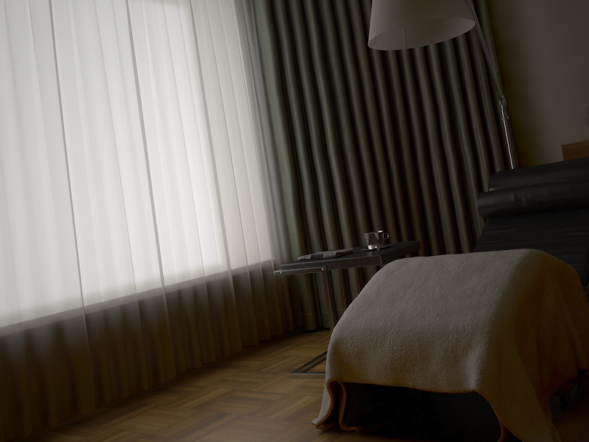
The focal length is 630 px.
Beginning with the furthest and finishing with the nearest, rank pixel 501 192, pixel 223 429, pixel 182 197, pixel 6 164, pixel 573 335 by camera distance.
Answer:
pixel 182 197, pixel 501 192, pixel 6 164, pixel 223 429, pixel 573 335

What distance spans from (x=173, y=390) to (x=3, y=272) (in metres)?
0.99

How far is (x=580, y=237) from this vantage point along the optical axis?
2811 mm

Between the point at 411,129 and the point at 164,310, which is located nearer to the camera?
the point at 164,310

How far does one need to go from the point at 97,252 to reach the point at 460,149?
92.1 inches

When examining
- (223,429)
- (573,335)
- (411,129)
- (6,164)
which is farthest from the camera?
(411,129)

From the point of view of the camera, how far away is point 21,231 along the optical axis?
8.94 ft

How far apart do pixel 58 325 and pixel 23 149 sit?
0.78 m

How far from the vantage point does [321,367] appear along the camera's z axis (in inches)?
123

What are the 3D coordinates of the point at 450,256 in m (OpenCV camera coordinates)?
(0.57, 0.13, 2.36)

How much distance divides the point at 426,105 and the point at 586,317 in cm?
201

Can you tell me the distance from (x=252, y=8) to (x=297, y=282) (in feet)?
5.78

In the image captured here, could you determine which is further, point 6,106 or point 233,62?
point 233,62

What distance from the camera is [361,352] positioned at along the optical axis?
6.94 feet

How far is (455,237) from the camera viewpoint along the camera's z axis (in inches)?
161

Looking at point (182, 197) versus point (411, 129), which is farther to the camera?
point (411, 129)

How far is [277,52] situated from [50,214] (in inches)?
69.9

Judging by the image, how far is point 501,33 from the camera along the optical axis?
420cm

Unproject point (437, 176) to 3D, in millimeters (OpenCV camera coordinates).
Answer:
(921, -286, 4055)

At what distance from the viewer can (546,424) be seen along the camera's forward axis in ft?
6.02

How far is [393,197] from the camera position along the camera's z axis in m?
4.04

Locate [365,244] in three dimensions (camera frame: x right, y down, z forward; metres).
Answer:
(0.44, 0.14, 3.94)

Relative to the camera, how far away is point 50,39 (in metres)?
2.85
